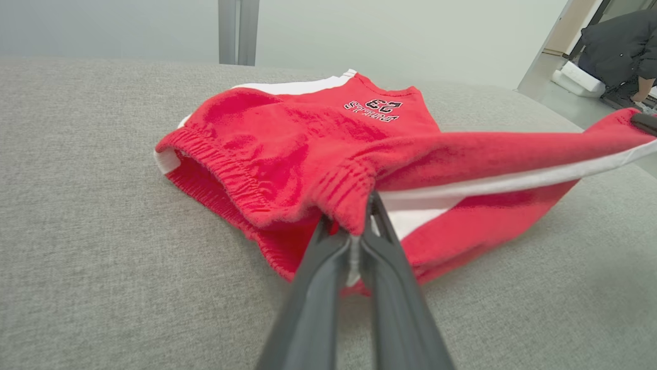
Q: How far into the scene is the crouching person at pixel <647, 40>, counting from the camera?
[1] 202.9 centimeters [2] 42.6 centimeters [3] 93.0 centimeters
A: [1] 202.9 centimeters
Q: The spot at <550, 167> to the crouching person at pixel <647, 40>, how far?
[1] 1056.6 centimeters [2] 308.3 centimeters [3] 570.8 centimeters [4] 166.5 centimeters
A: [2] 308.3 centimeters
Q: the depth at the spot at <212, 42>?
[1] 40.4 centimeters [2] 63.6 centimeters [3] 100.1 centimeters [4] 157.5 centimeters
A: [2] 63.6 centimeters
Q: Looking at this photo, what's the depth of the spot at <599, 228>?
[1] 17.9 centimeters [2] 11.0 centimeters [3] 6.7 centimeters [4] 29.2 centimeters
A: [4] 29.2 centimeters
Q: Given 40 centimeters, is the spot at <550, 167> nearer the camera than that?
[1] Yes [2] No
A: [1] Yes
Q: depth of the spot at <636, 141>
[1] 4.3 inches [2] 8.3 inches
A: [2] 8.3 inches
